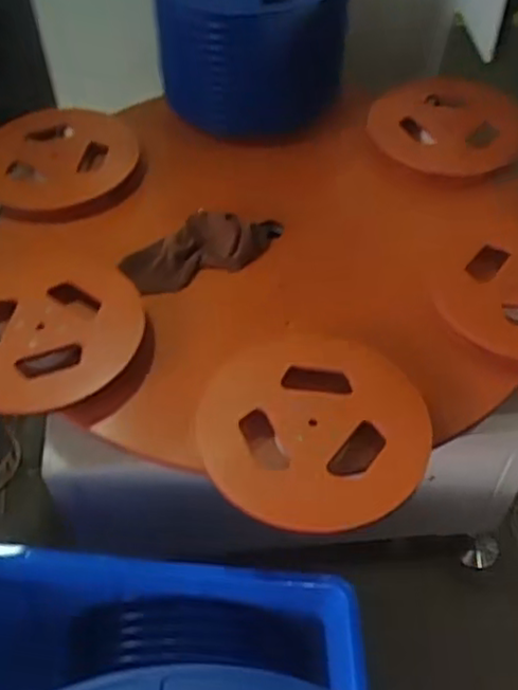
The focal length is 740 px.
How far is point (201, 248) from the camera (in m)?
1.12
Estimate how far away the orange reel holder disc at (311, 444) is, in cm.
90.3
